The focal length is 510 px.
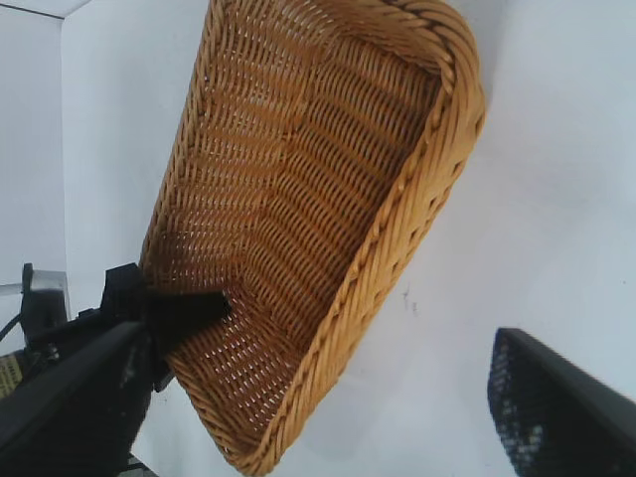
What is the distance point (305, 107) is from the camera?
371 millimetres

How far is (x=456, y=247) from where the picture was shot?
298 mm

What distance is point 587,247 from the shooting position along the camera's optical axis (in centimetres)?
25.1

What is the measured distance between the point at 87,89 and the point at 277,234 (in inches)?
16.55

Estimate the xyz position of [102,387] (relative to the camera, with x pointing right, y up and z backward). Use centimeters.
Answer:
(-4.1, -3.0, -9.6)

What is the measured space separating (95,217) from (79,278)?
0.346 feet

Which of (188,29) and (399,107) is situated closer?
(399,107)

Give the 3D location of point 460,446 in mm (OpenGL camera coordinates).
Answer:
(80, -126, -295)

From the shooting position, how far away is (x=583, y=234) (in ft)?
0.83

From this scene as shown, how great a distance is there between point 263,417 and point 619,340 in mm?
204

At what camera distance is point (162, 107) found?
53.2 centimetres

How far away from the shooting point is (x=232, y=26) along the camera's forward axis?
320 millimetres

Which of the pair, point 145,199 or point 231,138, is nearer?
point 231,138

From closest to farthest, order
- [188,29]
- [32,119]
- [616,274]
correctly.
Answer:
[616,274] < [188,29] < [32,119]

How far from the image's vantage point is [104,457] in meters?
0.10

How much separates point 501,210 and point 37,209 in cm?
66.4

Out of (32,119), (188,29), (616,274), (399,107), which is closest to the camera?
(616,274)

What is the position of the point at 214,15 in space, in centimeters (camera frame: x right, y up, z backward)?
(-6.5, 13.0, -31.3)

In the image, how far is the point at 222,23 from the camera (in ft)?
1.04

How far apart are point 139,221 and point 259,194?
0.24m

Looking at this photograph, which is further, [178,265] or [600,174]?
[178,265]

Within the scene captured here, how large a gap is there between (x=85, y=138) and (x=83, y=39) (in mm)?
129

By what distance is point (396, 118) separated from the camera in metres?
0.32
